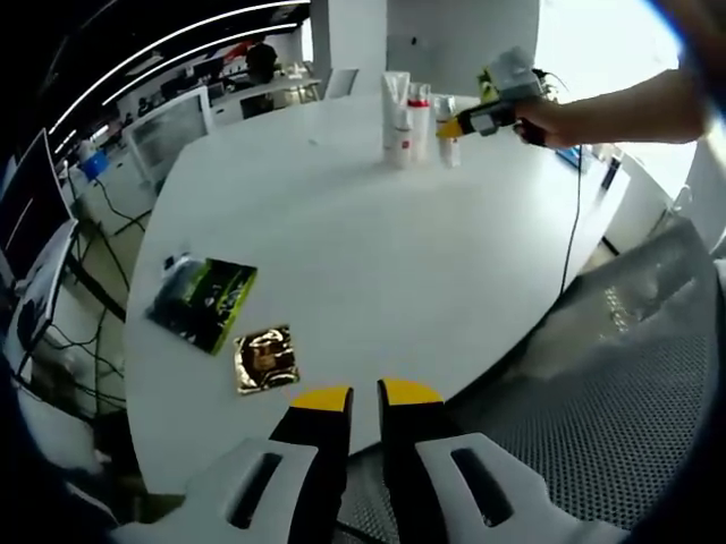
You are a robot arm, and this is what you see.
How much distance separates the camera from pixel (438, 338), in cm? I'd say 21.9 cm.
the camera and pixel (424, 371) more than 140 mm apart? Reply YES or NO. YES
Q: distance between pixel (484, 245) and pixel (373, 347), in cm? Approximately 20.1 cm.
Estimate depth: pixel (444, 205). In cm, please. Its depth is about 35.0 cm.
